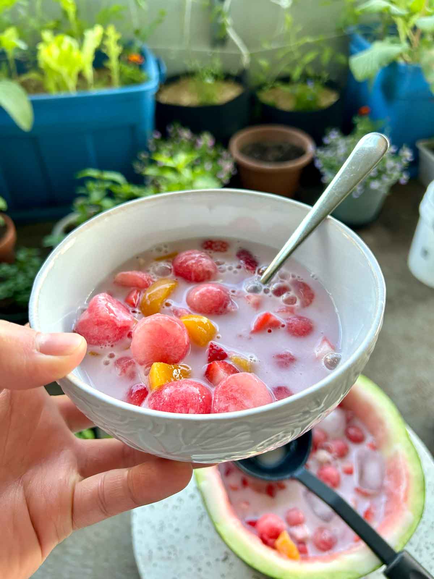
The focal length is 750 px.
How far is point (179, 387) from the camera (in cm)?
29.1
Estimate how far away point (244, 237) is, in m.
0.374
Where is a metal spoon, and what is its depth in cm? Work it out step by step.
Pixel: (333, 195)
Endpoints: (260, 282), (383, 135)
Apparent size = √((383 − 260)² + (282 − 135)²) = 192 px
Actual size ≈ 8.5 cm
Depth = focal length × actual size ÷ apparent size = 750 × 8.5 ÷ 192 = 33.2 cm
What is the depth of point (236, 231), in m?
0.373
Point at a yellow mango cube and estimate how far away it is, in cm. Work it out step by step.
Pixel: (166, 373)
Endpoints: (147, 378), (190, 368)
Apparent size = √((190 − 147)² + (378 − 368)²) = 44 px
Actual size ≈ 1.8 cm
Depth = focal length × actual size ÷ apparent size = 750 × 1.8 ÷ 44 = 30.7 cm
